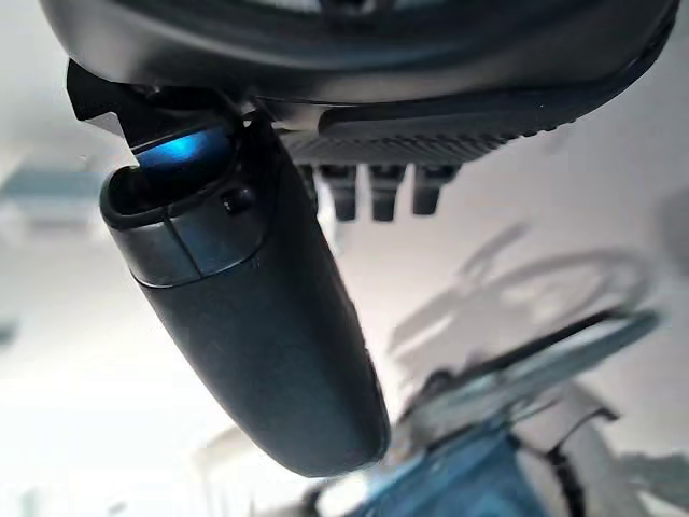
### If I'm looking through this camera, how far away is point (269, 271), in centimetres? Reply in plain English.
Looking through the camera, point (269, 271) is about 6.3 centimetres away.

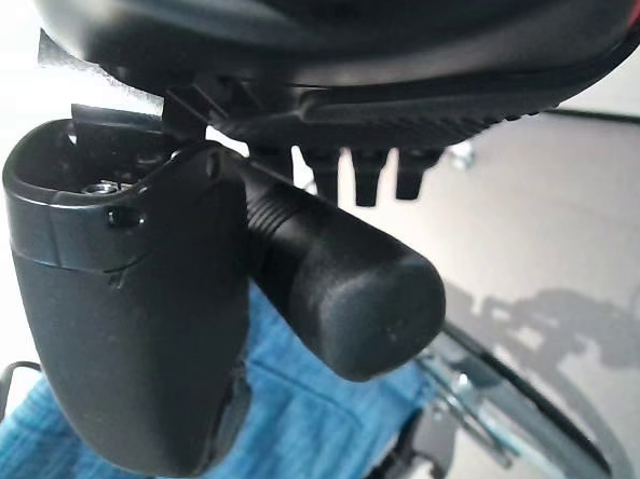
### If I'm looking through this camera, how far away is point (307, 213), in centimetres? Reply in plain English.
Looking through the camera, point (307, 213) is about 8.6 centimetres away.

